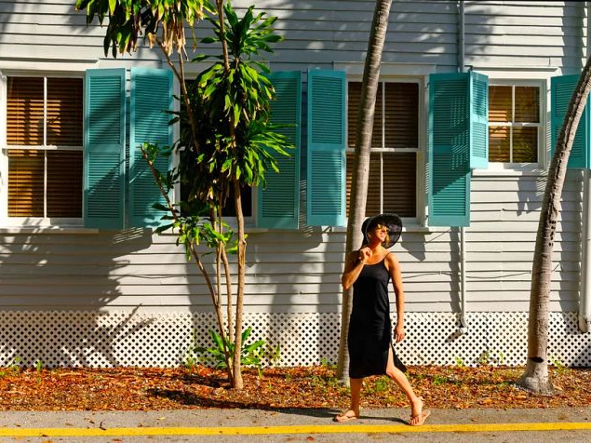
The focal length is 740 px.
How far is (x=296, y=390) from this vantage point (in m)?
8.01

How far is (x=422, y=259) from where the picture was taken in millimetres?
9439

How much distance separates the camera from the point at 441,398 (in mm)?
7727

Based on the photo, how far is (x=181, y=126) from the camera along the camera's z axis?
26.6 feet

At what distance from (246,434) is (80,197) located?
4155 millimetres

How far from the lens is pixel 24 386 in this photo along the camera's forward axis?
815 cm

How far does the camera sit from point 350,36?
30.7 ft

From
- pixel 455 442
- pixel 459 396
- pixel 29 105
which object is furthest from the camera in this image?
pixel 29 105

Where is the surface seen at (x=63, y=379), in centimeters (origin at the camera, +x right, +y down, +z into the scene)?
(-267, 182, 853)

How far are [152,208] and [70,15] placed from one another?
2614 mm

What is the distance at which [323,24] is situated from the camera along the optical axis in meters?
9.31

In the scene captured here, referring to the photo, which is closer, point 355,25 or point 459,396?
point 459,396

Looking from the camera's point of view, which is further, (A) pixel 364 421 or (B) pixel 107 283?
(B) pixel 107 283

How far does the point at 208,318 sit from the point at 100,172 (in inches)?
87.3

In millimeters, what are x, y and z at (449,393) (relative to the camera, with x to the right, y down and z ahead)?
(1645, 1840, 7959)

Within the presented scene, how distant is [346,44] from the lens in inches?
368

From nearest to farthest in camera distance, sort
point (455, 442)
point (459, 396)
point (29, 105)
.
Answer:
1. point (455, 442)
2. point (459, 396)
3. point (29, 105)

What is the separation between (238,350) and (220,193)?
5.50 ft

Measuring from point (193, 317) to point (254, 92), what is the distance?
313cm

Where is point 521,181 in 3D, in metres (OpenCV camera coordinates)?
(2.91, -0.51, 9.55)

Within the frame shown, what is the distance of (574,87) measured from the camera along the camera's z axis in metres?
9.22

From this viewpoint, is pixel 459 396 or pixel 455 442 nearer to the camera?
pixel 455 442

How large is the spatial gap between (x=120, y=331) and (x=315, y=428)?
350 cm
